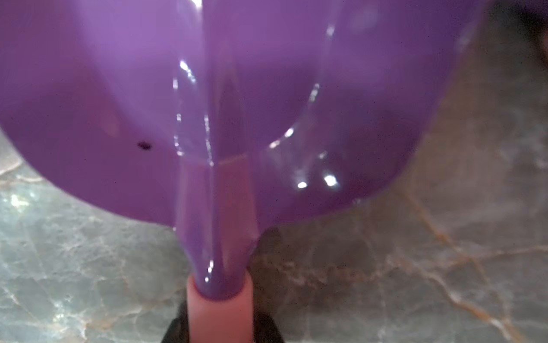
Prompt: What's the depth of pixel (1, 185) in this frame? Reply in plain English.
Response: 6.6 centimeters.

Prompt: Estimate the camera's range to pixel (399, 314). Reply in plain English.
Response: The depth is 9.9 centimeters.

Prompt: So how far away from us is pixel (337, 340) in this picture? Reply in plain English.
Response: Pixel (337, 340) sits about 10.2 centimeters away.

Prompt: Is it more than 7 centimeters from the camera to pixel (67, 322)?
Response: Yes.

Prompt: How far is pixel (413, 246) from where the picture was taken? Reply in plain English.
Response: Estimated at 8.7 centimeters.

